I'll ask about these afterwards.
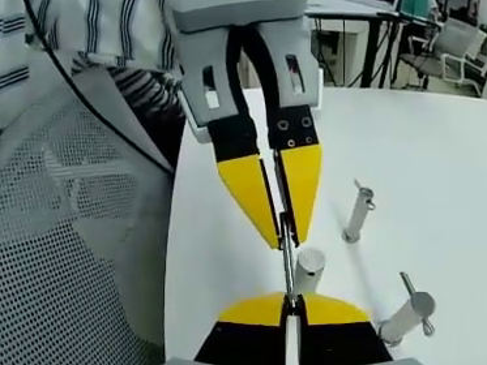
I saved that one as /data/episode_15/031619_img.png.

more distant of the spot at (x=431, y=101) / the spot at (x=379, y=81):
The spot at (x=379, y=81).
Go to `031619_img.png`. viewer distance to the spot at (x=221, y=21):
13.5 cm.
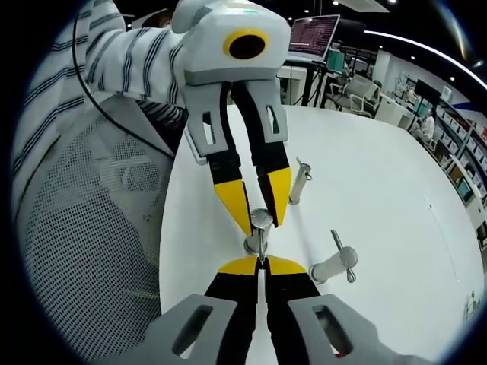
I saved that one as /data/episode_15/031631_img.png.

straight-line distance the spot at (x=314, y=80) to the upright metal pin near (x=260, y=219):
208.5 cm.
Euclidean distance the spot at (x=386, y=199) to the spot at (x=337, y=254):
22.4 cm.
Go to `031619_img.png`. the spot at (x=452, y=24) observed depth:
181.4 cm.
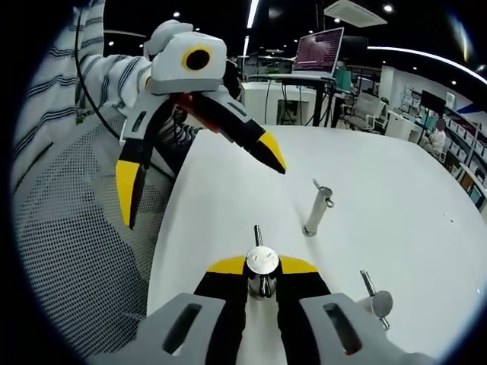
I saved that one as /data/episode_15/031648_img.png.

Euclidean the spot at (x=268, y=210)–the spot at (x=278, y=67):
576.3 cm.
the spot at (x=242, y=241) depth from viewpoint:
16.8 cm.
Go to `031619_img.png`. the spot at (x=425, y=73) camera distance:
171.8 cm.
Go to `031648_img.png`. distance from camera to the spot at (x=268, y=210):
20.4 cm.
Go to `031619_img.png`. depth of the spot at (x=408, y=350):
16.5 cm.
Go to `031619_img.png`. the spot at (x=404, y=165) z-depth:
34.3 cm.
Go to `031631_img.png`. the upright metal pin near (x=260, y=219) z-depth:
12.7 cm.
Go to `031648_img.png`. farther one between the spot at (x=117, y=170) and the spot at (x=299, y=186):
The spot at (x=299, y=186).
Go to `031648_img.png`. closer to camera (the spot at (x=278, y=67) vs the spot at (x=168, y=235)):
The spot at (x=168, y=235).
